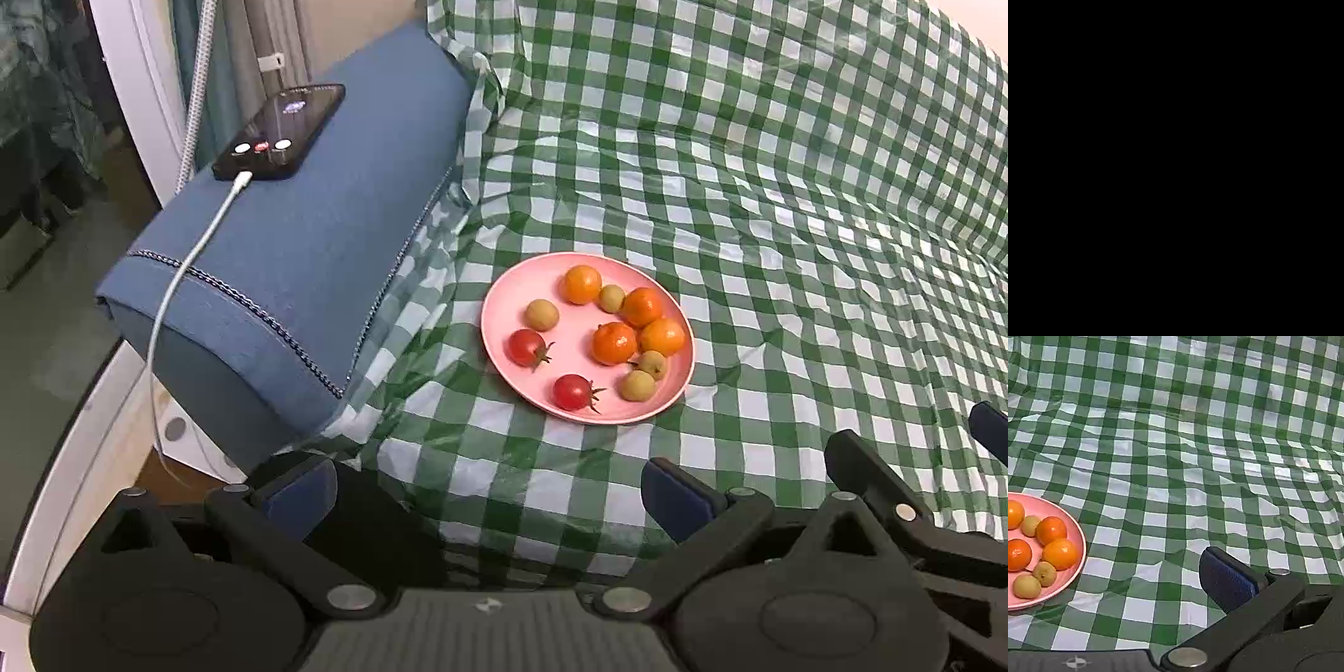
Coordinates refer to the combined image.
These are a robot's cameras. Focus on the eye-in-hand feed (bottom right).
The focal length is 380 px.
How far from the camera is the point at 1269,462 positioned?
0.72 meters

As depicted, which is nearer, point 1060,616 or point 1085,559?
point 1060,616

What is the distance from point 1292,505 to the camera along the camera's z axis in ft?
2.04

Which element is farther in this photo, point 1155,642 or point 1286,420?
point 1286,420

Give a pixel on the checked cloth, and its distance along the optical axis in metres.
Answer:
[1233,424], 0.787 metres

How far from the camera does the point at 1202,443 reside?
731 mm

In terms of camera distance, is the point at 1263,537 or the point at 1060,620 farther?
the point at 1263,537

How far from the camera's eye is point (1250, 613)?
3.08 inches

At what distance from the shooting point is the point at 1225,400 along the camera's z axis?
30.19 inches

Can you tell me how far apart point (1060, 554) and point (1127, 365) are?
45.6 centimetres

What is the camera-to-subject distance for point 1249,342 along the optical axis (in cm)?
72.3

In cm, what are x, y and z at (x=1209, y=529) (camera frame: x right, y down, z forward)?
(4.9, 3.7, 54.2)

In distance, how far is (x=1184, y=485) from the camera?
61.0 centimetres

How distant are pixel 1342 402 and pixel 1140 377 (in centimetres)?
46.1

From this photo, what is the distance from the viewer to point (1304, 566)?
1.675ft

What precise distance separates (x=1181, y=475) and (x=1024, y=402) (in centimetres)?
35.7

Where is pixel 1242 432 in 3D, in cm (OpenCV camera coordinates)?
(14.4, -14.6, 79.0)

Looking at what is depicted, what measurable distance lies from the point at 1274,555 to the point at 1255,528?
0.06 meters
